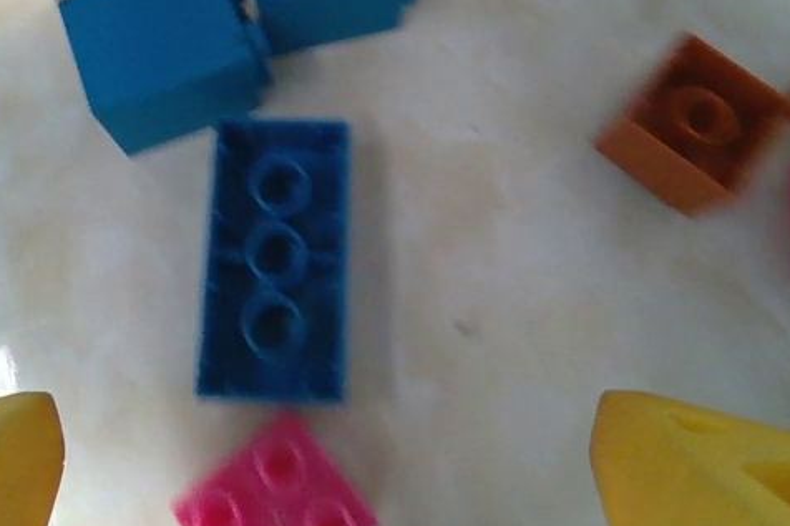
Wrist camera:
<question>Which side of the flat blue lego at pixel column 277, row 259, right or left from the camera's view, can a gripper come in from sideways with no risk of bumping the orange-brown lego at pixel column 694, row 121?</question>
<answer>Left</answer>
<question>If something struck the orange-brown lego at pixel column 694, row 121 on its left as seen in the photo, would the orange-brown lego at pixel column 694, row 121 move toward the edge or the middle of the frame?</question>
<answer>The edge</answer>
